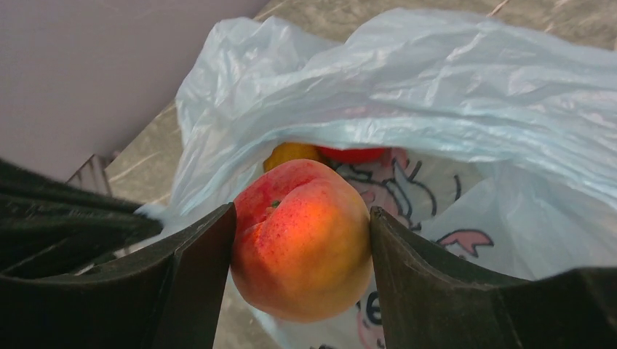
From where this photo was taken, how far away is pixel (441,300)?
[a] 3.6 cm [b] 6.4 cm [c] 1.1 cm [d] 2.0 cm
b

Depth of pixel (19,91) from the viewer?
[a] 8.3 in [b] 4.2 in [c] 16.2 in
c

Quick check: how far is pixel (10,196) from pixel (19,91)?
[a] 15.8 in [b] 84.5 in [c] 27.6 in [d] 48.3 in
a

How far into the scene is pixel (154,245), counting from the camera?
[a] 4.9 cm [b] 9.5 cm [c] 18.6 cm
b

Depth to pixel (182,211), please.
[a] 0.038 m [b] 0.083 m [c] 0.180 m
c

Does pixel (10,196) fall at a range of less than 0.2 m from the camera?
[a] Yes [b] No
a

